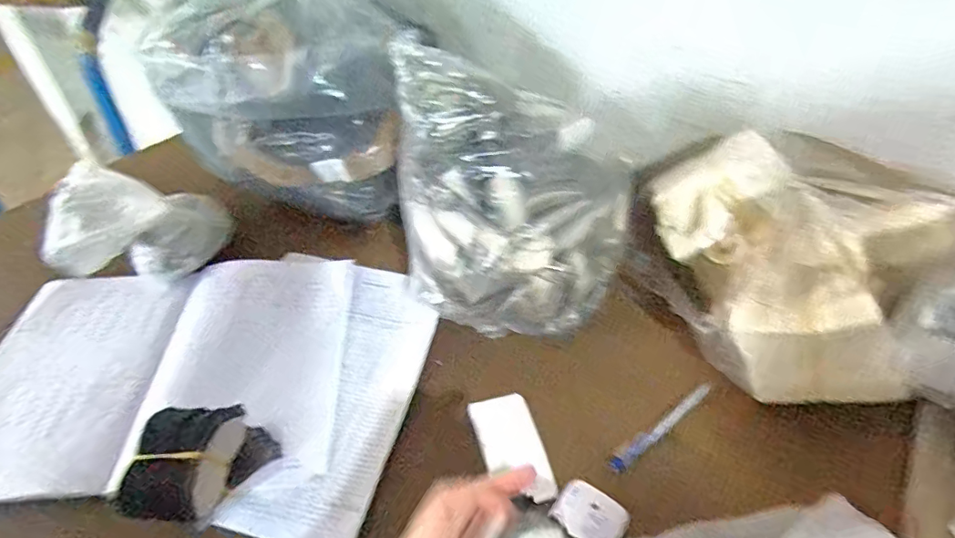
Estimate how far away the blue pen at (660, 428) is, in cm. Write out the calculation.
Edge pixels: (611, 469), (709, 383)
True size across the view ≈ 11.9 cm
Size in the image = √((709 − 611)² + (469 − 383)²) = 130 px
Focal length ≈ 530 px
Distance = focal length × true size / size in the image = 530 × 11.9 / 130 = 48.5 cm
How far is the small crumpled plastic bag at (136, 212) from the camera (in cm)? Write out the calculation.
Edge pixels: (53, 190), (227, 244)
True size across the view ≈ 20.5 cm
Size in the image = √((227 − 53)² + (244 − 190)²) = 182 px
Distance = focal length × true size / size in the image = 530 × 20.5 / 182 = 59.7 cm
